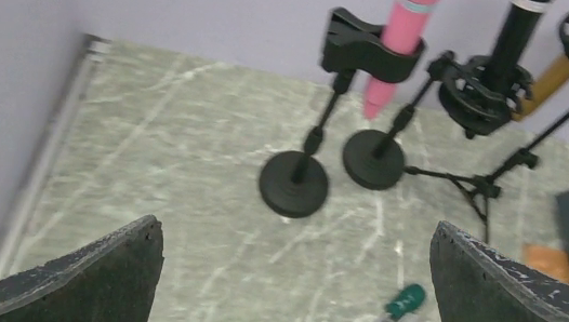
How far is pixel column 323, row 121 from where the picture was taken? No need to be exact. Approx. 0.57m
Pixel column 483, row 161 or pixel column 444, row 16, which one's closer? Pixel column 444, row 16
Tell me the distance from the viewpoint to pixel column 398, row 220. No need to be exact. Approx. 0.72m
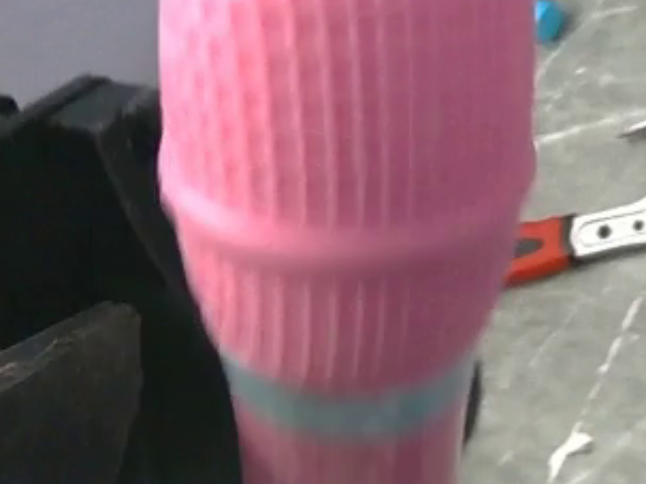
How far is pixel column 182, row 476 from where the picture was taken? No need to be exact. Approx. 0.20m
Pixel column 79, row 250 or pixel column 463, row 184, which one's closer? Pixel column 463, row 184
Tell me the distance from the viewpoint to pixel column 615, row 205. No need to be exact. Approx. 0.51m
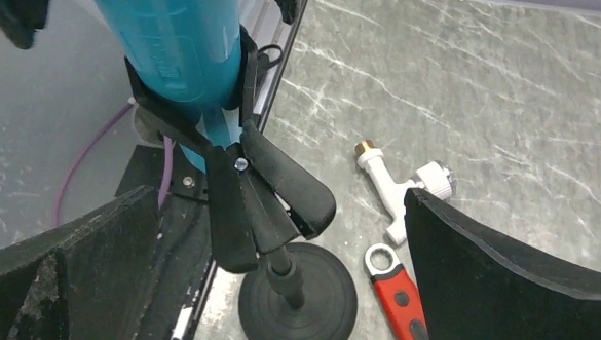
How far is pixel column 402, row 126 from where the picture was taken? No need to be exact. Approx. 0.50m
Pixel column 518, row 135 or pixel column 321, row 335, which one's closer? Pixel column 321, row 335
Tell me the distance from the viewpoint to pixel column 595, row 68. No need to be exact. Approx. 0.51m
